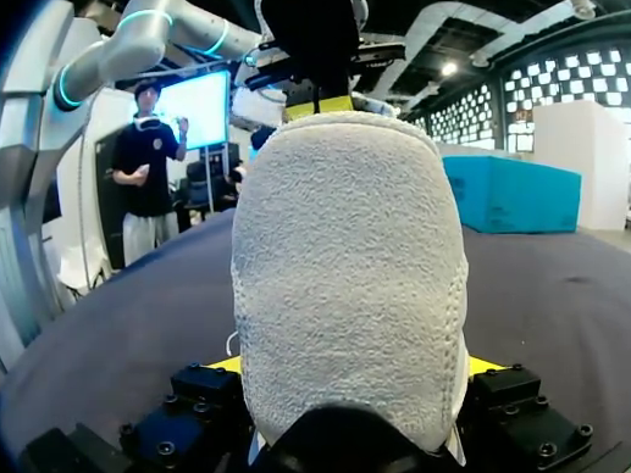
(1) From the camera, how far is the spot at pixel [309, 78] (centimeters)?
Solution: I'd say 17.2 centimeters.
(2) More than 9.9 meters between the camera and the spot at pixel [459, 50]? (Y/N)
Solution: N
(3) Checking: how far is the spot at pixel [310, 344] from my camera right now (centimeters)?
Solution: It's 5.4 centimeters away.
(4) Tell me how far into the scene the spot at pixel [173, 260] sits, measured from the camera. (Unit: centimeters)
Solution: That's 38.2 centimeters.
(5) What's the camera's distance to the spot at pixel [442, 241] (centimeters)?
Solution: Maybe 5.8 centimeters.
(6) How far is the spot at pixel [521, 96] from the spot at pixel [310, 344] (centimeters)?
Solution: approx 653.3 centimeters
